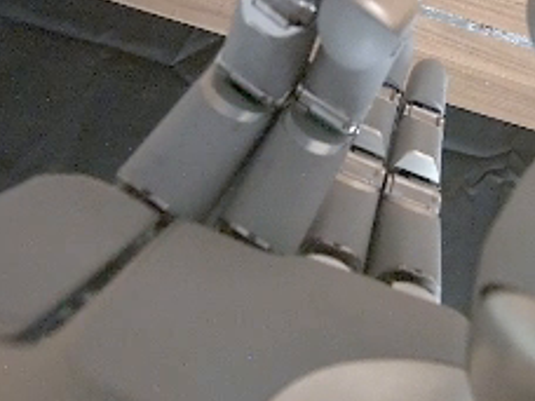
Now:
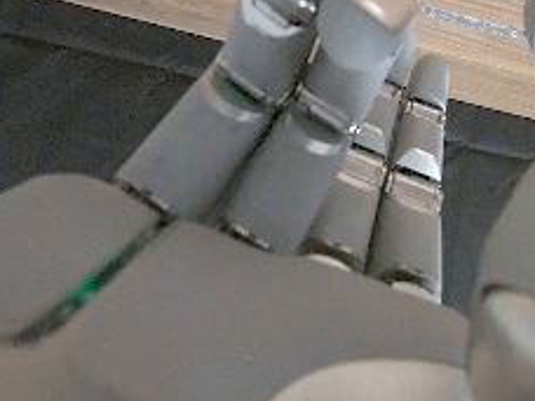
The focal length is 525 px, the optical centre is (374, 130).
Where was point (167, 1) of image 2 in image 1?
out of view
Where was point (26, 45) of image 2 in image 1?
out of view
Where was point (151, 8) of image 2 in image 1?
out of view
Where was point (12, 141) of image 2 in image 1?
out of view
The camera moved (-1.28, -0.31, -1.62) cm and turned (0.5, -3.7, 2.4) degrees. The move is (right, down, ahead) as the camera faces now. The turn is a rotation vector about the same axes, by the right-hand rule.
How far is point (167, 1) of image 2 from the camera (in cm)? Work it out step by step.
Same point in image 1: out of view, so can't triangulate
Depth by eye: about 53.0 cm
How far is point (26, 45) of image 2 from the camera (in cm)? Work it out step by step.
Same point in image 1: out of view, so can't triangulate
Depth by eye: about 63.7 cm
